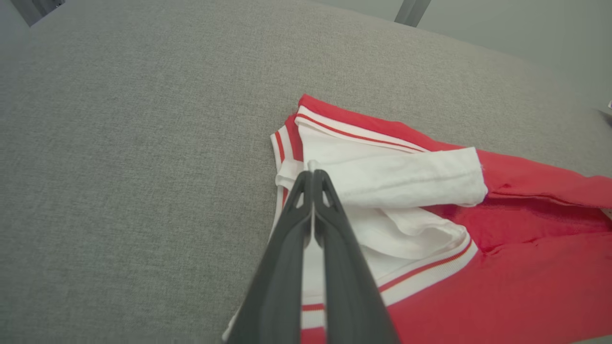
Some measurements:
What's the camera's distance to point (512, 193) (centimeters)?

~19.8 cm

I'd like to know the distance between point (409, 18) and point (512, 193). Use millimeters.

~653 mm

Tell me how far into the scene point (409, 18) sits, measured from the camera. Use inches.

~26.0 in

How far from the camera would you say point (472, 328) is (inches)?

~6.1 in

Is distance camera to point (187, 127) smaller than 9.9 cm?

No

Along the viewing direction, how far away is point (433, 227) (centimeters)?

~15.7 cm

